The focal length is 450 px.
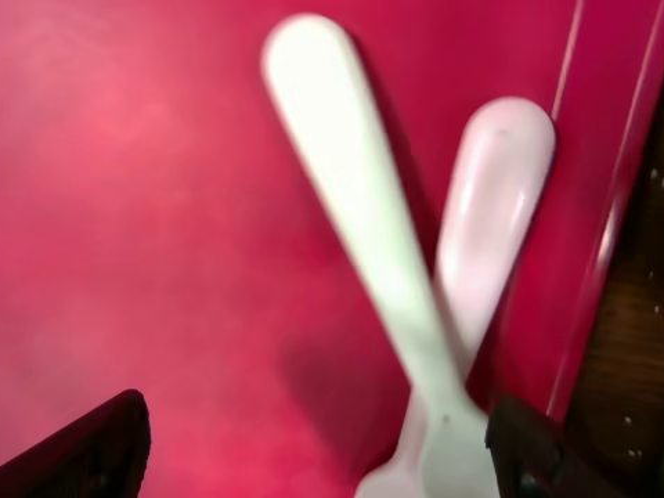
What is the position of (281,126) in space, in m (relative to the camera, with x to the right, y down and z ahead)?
(-0.014, -0.033, 0.122)

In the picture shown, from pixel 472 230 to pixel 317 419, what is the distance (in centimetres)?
7.6

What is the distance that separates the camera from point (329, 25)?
109mm

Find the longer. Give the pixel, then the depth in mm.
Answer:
(356, 208), 113 mm

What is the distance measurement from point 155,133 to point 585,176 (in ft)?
0.377

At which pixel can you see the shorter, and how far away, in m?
(497,194), 0.114 m

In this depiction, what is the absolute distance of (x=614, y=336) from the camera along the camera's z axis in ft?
0.429

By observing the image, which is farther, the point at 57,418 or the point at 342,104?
the point at 57,418

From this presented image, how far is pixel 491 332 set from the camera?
0.129 meters

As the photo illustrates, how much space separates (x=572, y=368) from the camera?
12.1 centimetres

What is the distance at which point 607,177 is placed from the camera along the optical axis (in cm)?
11.2

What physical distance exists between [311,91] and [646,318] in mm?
112

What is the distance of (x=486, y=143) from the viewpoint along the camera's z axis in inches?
4.43

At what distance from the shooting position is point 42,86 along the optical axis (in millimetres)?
124

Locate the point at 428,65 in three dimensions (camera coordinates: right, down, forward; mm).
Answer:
(25, -48, 117)

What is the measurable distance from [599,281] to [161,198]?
0.121 meters

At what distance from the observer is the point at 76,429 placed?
0.071 meters

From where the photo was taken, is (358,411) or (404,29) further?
(358,411)
